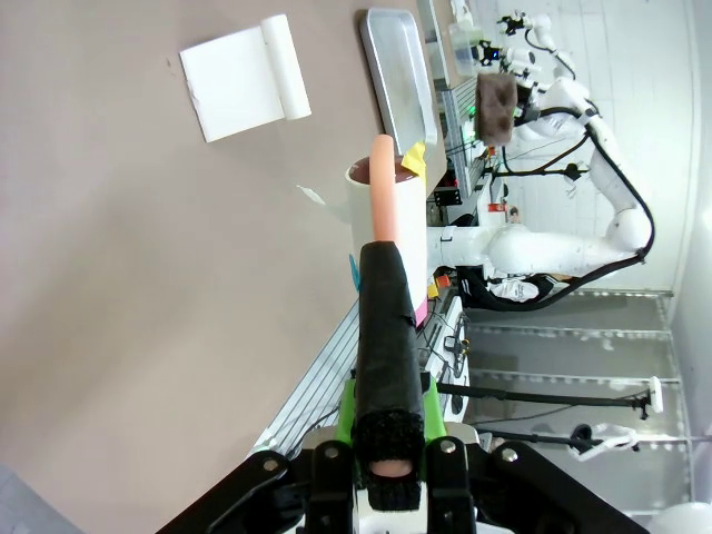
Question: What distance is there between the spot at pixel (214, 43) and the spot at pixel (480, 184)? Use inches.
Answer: 83.9

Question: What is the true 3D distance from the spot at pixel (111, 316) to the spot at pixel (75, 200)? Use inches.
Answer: 4.0

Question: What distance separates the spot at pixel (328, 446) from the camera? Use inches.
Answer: 3.8

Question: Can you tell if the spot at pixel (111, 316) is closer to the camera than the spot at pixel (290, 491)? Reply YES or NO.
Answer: NO.

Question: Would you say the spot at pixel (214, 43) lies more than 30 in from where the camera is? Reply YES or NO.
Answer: NO.

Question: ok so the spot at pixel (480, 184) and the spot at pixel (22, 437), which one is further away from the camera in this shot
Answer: spot at pixel (480, 184)

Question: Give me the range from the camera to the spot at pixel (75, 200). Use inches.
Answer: 10.3

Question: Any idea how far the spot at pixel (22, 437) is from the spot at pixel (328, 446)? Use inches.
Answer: 11.3

